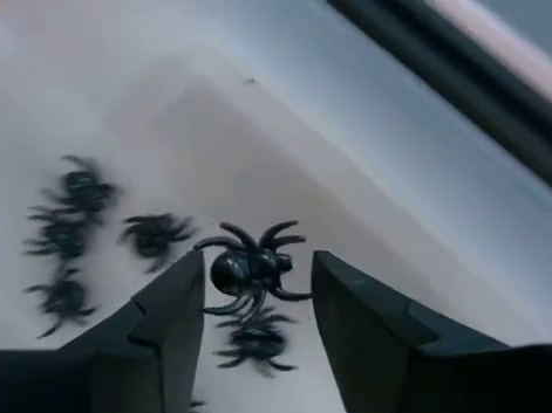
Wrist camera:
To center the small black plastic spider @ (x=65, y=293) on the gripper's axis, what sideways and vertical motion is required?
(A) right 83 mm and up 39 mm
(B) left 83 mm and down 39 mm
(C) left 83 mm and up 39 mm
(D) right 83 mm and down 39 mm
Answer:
(B)
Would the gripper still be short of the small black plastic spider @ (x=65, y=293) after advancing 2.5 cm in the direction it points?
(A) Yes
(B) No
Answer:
(A)
